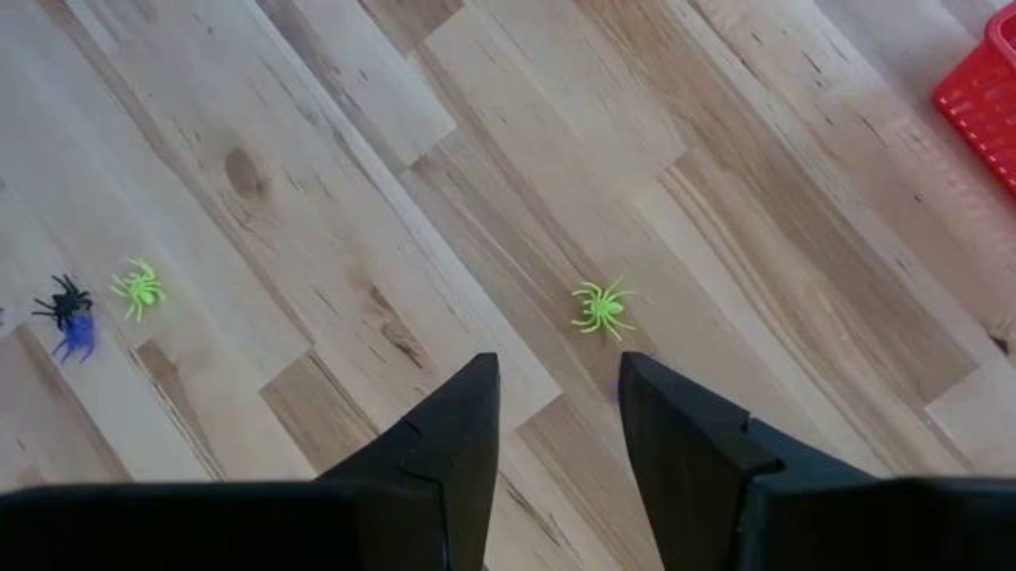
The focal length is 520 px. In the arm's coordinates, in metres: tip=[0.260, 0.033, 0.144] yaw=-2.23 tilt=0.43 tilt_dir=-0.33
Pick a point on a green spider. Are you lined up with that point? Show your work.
Green spider: at (604, 308)
Going straight down, the gripper lands at: (581, 337)
Error right in the picture ≈ 0.010 m
Error up in the picture ≈ 0.014 m
Picture right, in the arm's axes = (cos(yaw), sin(yaw)) = (cos(-2.23), sin(-2.23)) = (-0.612, -0.790)
Picture up, in the arm's axes = (-sin(yaw), cos(yaw)) = (0.790, -0.612)
Move = error right × picture right + error up × picture up = 0.010 × (-0.612, -0.790) + 0.014 × (0.790, -0.612) = (0.005, -0.016) m
Target = tip + move = (0.260, 0.033) + (0.005, -0.016) = (0.265, 0.017) m
Distance to move = √(0.005² + (-0.016)²) = 0.017 m
Lined up (within 0.02 m)? 0.017 < 0.02, so yes
